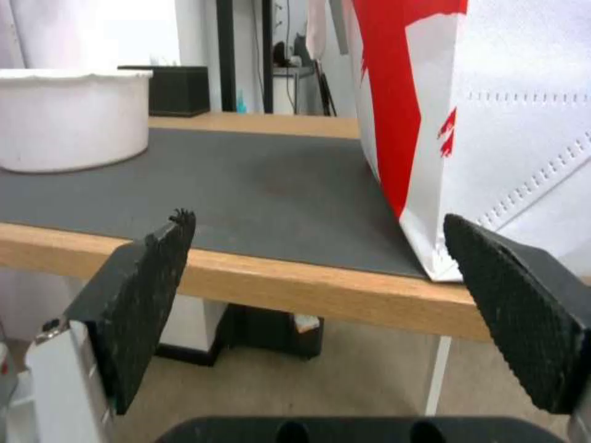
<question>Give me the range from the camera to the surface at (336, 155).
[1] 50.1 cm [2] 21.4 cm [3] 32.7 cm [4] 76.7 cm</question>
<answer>[1] 50.1 cm</answer>
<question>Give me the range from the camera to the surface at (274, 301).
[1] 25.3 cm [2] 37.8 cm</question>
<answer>[1] 25.3 cm</answer>
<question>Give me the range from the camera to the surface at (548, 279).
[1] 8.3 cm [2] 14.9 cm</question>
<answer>[1] 8.3 cm</answer>
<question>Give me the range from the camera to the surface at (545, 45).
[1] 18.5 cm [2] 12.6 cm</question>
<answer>[1] 18.5 cm</answer>
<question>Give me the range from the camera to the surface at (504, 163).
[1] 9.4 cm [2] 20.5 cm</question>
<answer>[2] 20.5 cm</answer>
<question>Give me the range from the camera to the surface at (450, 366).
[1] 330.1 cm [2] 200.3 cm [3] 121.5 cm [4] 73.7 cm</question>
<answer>[3] 121.5 cm</answer>
